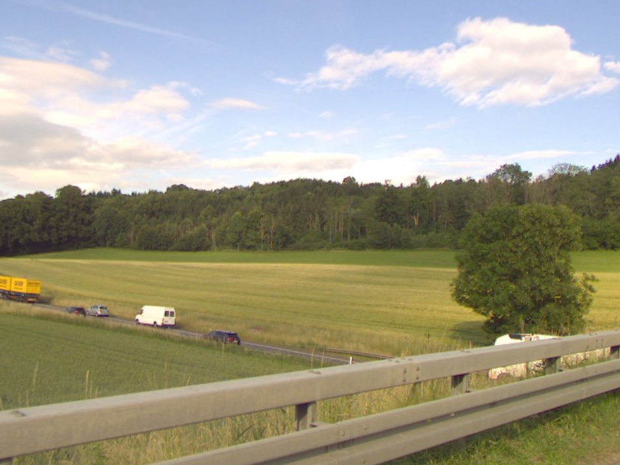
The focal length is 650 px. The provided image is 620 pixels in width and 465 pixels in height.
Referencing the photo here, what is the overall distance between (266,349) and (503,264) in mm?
22298

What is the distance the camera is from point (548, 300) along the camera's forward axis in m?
62.0

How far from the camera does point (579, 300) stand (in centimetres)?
6085

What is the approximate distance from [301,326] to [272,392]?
38.9 m

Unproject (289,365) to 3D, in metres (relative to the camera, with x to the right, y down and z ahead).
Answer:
(-1.48, 8.97, 45.40)

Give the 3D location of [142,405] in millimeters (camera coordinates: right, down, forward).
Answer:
(-8104, 8112, 30228)

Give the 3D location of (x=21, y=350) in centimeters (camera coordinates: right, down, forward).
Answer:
(-2203, 865, 4632)

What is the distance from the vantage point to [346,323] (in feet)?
265

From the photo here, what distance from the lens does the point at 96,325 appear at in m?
67.0

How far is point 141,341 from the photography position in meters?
54.8

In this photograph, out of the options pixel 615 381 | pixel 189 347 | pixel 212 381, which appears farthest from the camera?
pixel 189 347

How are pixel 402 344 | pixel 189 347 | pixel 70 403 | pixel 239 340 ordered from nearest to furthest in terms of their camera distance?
pixel 70 403 → pixel 189 347 → pixel 239 340 → pixel 402 344

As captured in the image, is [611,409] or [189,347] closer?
[611,409]

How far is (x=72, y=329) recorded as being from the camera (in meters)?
61.6

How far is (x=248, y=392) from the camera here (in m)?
38.1

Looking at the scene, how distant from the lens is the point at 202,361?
45.8 metres

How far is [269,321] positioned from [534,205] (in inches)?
1221

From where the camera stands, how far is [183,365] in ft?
143

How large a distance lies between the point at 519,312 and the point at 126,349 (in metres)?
33.6

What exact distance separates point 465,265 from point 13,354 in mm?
42138

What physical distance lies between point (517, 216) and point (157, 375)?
1416 inches

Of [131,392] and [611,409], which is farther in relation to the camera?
[131,392]
